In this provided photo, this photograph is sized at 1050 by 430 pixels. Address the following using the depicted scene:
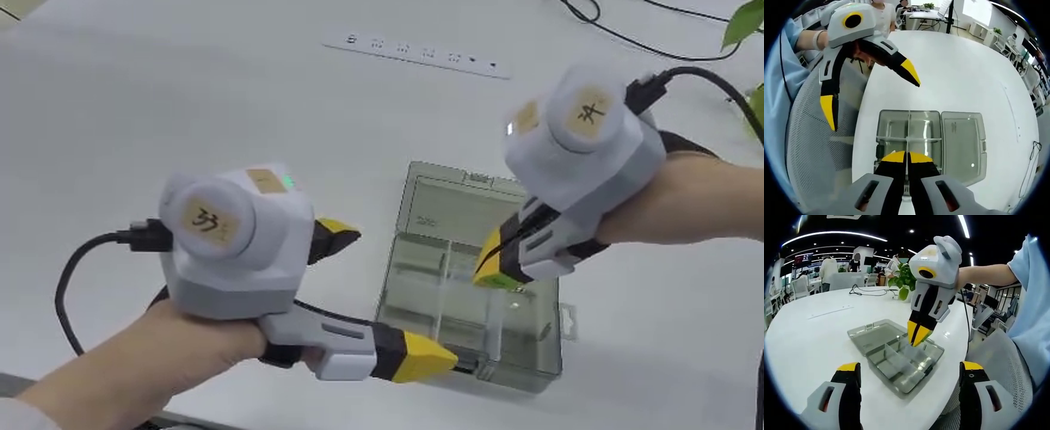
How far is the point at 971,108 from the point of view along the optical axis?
0.221m

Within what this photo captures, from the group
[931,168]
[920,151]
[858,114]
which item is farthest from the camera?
[858,114]

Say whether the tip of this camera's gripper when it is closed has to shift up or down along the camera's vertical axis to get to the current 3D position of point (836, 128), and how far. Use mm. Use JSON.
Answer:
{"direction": "up", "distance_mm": 36}

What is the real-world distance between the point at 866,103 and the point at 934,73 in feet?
0.730

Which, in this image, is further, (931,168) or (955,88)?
(955,88)

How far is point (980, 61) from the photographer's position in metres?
0.323

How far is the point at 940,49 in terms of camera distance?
0.351m

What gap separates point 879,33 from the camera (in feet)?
0.404

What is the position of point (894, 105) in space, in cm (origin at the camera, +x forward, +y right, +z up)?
(23.6, -3.1, 1.1)

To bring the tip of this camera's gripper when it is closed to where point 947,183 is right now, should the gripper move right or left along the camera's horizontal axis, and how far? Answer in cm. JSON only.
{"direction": "right", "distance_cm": 2.3}

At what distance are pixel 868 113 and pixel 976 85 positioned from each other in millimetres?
353

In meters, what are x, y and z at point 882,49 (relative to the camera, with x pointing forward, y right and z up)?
(0.122, -0.037, 0.093)

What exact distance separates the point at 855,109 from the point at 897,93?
13.6cm

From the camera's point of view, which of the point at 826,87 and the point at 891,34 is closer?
the point at 826,87

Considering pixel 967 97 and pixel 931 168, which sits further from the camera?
pixel 967 97

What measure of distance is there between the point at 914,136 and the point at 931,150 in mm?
50

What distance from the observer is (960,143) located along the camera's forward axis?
0.163 m

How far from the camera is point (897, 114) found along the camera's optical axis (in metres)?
0.183

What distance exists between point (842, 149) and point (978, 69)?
1.892 ft

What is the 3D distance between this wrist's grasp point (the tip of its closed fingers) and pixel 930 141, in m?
0.081

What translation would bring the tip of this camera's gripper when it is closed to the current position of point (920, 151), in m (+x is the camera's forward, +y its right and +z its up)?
(0.060, 0.024, -0.027)

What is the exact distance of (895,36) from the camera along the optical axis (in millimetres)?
434

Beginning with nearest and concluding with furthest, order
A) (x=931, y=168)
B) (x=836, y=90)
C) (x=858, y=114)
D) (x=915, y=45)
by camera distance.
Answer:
(x=931, y=168), (x=836, y=90), (x=858, y=114), (x=915, y=45)

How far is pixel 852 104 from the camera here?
0.248m

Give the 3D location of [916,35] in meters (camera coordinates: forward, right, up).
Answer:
(0.428, 0.055, 0.428)

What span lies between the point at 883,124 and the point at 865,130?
6.4 centimetres

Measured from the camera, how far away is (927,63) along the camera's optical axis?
303 millimetres
